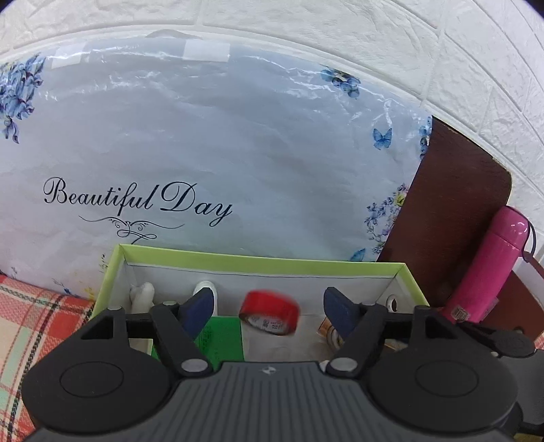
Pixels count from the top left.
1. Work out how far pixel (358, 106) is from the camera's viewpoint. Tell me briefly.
It's roughly 6.2 inches from the lens.
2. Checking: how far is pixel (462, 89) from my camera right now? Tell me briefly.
I'd estimate 6.6 inches.
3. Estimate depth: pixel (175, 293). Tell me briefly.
Maybe 8.4 inches.
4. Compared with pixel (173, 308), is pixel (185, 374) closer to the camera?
Yes.
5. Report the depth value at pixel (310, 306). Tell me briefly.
Estimated at 10.0 inches.
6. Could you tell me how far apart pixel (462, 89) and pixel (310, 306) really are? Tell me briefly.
Around 11.2 inches.
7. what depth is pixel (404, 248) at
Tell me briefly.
It's about 9.7 inches away.
